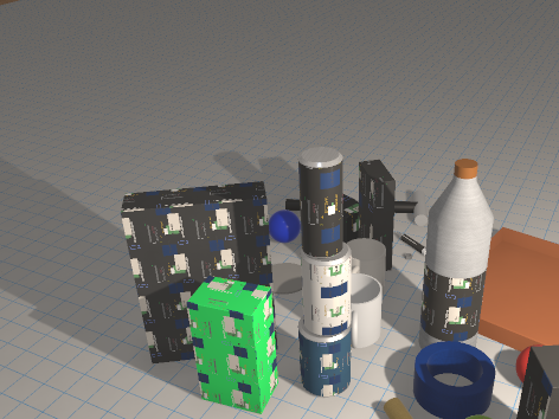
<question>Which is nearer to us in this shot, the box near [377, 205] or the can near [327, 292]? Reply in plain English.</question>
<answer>Between the box near [377, 205] and the can near [327, 292], the lens is nearest to the can.</answer>
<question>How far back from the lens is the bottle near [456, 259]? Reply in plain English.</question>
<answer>The distance from the camera to the bottle near [456, 259] is 87.4 centimeters.</answer>
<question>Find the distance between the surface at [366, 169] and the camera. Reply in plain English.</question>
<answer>The camera is separated from the surface at [366, 169] by 113.8 centimeters.</answer>
